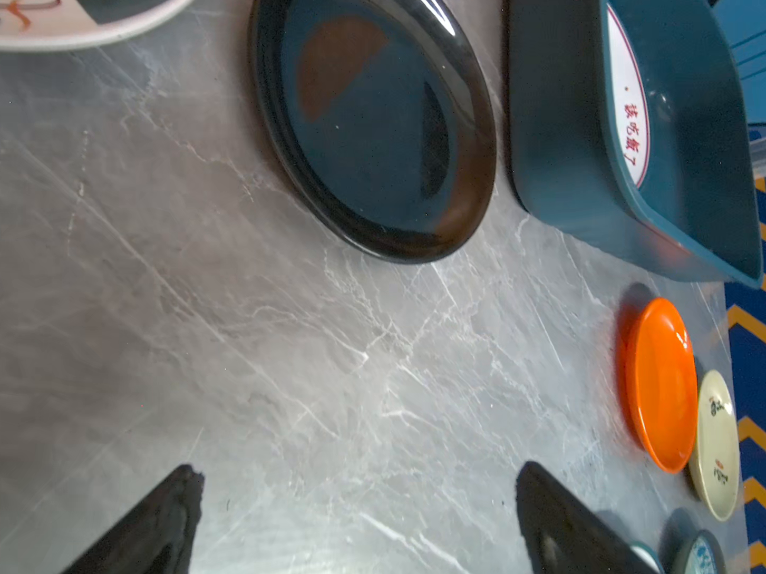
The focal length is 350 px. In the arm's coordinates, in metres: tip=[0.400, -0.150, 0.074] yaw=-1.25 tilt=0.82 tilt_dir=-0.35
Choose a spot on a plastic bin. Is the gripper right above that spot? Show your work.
Plastic bin: pixel (581, 178)
Going straight down, the gripper lands at: (271, 435)
Gap right in the picture ≈ 0.164 m
Gap up in the picture ≈ 0.122 m
Picture right, in the arm's axes = (cos(yaw), sin(yaw)) = (cos(-1.25), sin(-1.25)) = (0.315, -0.949)
Picture up, in the arm's axes = (-sin(yaw), cos(yaw)) = (0.949, 0.315)
Move = gap right * picture right + gap up * picture up = 0.164 * (0.315, -0.949) + 0.122 * (0.949, 0.315) = (0.167, -0.117) m
New position = tip + move = (0.400, -0.150) + (0.167, -0.117) = (0.567, -0.267) m
Distance to move = sqrt(0.167^2 + (-0.117)^2) = 0.204 m
Lined up (within 0.02 m)? 0.204 >= 0.02, so no
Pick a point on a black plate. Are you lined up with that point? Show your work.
Black plate: pixel (367, 73)
Going straight down, the gripper lands at: (271, 435)
Gap right in the picture ≈ 0.046 m
Gap up in the picture ≈ 0.166 m
Picture right, in the arm's axes = (cos(yaw), sin(yaw)) = (cos(-1.25), sin(-1.25)) = (0.315, -0.949)
Picture up, in the arm's axes = (-sin(yaw), cos(yaw)) = (0.949, 0.315)
Move = gap right * picture right + gap up * picture up = 0.046 * (0.315, -0.949) + 0.166 * (0.949, 0.315) = (0.172, 0.009) m
New position = tip + move = (0.400, -0.150) + (0.172, 0.009) = (0.572, -0.141) m
Distance to move = sqrt(0.172^2 + 0.009^2) = 0.172 m
Lined up (within 0.02 m)? 0.172 >= 0.02, so no
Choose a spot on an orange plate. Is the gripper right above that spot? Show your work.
Orange plate: pixel (662, 387)
Going straight down, the gripper lands at: (271, 435)
Gap right in the picture ≈ 0.407 m
Gap up in the picture ≈ -0.013 m (as if seen from straight overhead; perspective puts the point's pixel above the landing spot)
Picture right, in the arm's axes = (cos(yaw), sin(yaw)) = (cos(-1.25), sin(-1.25)) = (0.315, -0.949)
Picture up, in the arm's axes = (-sin(yaw), cos(yaw)) = (0.949, 0.315)
Move = gap right * picture right + gap up * picture up = 0.407 * (0.315, -0.949) + (-0.013) * (0.949, 0.315) = (0.116, -0.390) m
New position = tip + move = (0.400, -0.150) + (0.116, -0.390) = (0.516, -0.540) m
Distance to move = sqrt(0.116^2 + (-0.390)^2) = 0.407 m
Lined up (within 0.02 m)? 0.407 >= 0.02, so no
